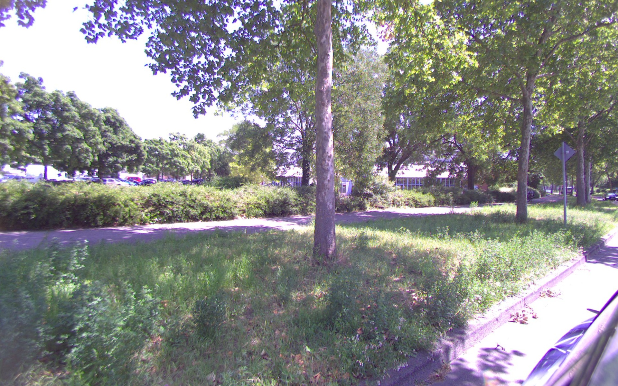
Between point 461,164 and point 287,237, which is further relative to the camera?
point 461,164

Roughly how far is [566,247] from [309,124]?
13478 millimetres

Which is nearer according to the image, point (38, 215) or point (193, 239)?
point (193, 239)

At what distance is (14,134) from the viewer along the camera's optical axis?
23327 mm

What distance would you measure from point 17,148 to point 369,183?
26031 millimetres

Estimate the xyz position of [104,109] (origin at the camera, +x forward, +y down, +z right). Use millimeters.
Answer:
(37196, -8898, -23307)

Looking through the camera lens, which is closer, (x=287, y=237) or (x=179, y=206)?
(x=287, y=237)

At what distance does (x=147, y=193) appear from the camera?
11147mm

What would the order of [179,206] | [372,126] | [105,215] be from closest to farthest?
[105,215]
[179,206]
[372,126]

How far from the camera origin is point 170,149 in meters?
53.3

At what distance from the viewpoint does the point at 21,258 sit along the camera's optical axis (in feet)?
16.5

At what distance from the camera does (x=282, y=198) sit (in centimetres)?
1408

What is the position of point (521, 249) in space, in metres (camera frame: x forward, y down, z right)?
(6.53, 1.17, 4.44)

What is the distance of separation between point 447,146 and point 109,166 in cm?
4127

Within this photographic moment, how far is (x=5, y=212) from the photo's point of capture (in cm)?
864

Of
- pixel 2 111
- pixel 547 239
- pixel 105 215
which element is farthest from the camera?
pixel 2 111

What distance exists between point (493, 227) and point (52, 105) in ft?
123

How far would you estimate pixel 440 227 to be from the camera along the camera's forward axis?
1025cm

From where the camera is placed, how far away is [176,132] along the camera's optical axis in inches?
2515

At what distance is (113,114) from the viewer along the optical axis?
1437 inches

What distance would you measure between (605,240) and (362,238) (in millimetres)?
7230

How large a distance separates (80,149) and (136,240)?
28831 millimetres

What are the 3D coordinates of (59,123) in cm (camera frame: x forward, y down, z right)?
(2832, -560, -2175)
